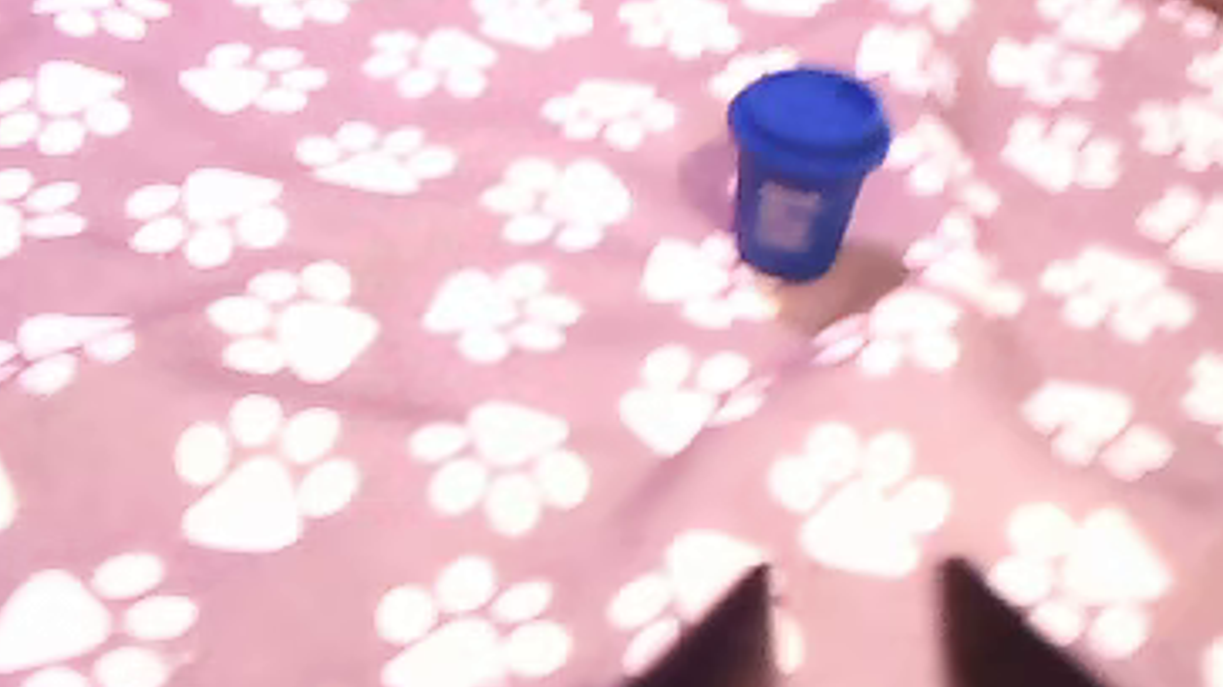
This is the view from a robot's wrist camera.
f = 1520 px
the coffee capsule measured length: 0.048 meters
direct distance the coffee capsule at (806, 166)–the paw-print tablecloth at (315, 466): 0.114 meters
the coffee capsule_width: 0.029 meters
